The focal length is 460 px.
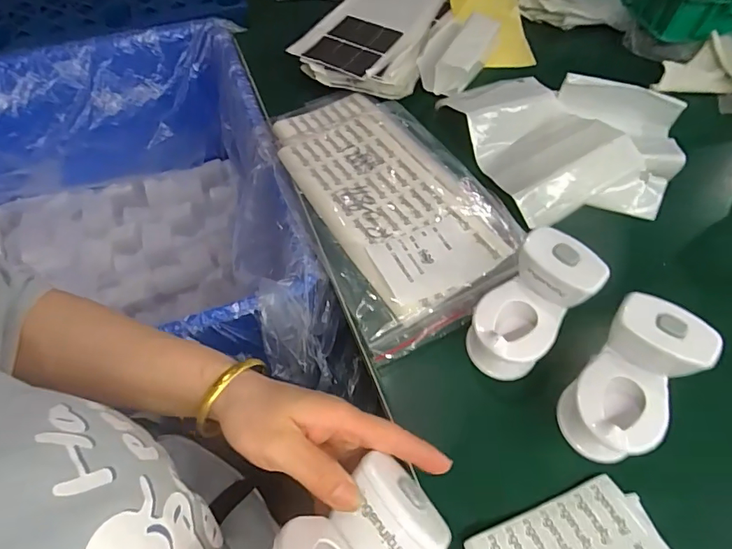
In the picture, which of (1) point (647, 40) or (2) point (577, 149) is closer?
(2) point (577, 149)

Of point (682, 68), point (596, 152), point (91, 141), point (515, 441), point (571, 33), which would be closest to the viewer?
point (515, 441)

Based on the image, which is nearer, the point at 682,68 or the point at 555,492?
the point at 555,492

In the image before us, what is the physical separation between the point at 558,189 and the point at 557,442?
252 mm

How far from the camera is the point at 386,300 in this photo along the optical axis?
42.6cm

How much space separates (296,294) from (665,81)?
545mm

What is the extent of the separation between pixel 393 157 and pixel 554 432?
0.323 meters

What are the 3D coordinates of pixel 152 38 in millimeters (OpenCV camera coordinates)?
(-327, -364, 702)

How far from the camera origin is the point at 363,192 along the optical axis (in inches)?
19.61

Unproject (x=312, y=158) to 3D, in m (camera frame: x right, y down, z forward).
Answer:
(-0.060, -0.133, 0.522)

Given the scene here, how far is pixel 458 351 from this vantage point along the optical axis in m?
0.409

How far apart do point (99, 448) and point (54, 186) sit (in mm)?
756

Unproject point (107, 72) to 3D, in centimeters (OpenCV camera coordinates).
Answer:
(-39.1, -30.7, 69.8)

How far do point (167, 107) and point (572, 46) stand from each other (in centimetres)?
64.6

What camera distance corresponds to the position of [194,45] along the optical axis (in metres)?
0.722

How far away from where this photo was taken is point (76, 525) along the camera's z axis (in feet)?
0.686

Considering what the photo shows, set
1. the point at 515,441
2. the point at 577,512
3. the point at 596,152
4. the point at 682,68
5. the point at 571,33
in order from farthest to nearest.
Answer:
the point at 571,33 → the point at 682,68 → the point at 596,152 → the point at 515,441 → the point at 577,512

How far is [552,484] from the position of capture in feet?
1.169

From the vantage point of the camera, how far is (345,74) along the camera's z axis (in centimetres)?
56.7

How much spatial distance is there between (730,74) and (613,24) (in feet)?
0.554

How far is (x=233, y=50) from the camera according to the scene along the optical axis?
68.5cm

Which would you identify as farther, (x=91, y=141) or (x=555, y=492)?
(x=91, y=141)

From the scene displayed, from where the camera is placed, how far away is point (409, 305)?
41.9cm
